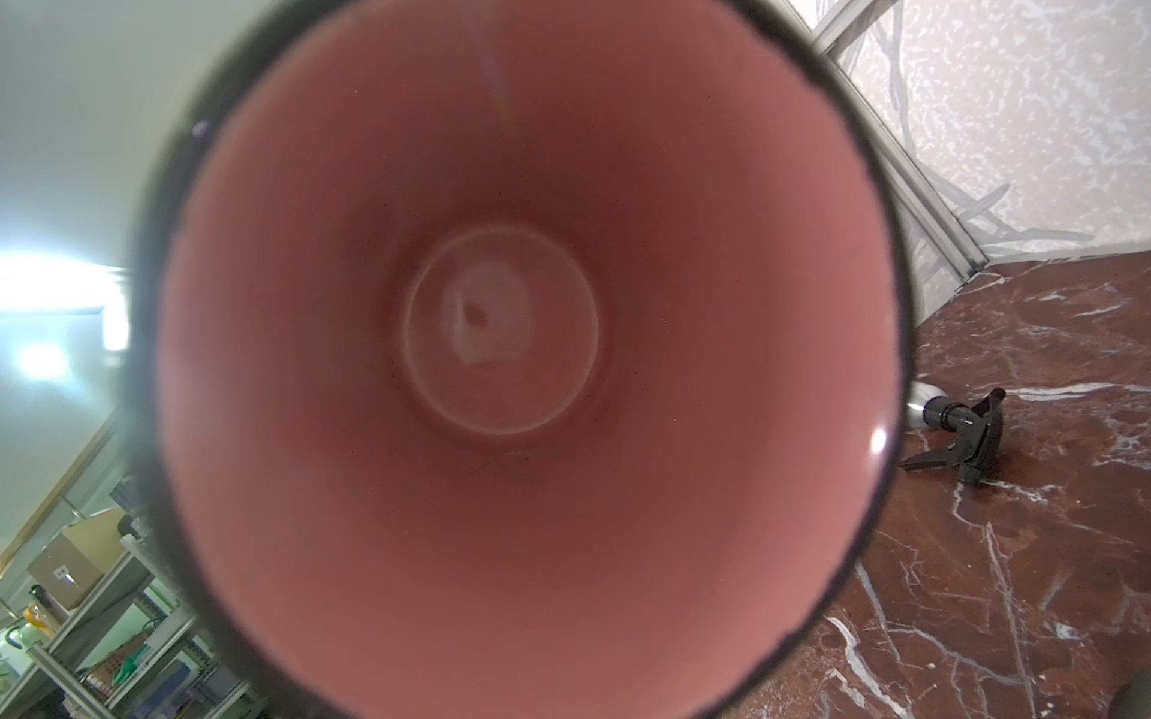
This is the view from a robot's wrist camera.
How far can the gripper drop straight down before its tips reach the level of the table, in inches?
12.5
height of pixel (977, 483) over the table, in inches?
0.0
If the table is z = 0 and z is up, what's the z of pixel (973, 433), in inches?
1.1
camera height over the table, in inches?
14.2
